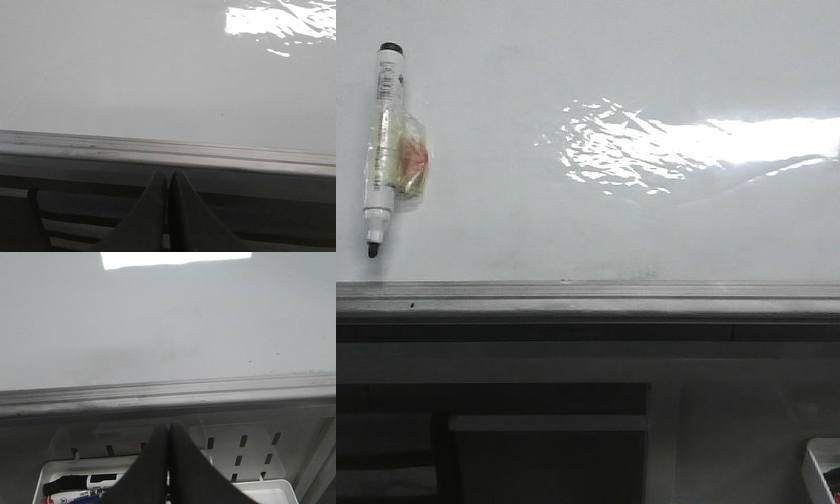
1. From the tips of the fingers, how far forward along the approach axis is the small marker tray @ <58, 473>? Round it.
Approximately 6 inches.
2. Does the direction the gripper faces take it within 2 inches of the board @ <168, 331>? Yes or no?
Yes
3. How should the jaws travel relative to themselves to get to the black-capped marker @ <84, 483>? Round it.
Move the gripper 4 inches left, 6 inches down and 5 inches forward.
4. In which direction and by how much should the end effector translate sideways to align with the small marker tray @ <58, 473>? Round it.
Looks like 5 inches left.
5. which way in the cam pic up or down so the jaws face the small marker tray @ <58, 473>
Move the hand down.
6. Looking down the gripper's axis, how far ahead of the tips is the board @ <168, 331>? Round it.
Around 4 inches to go.
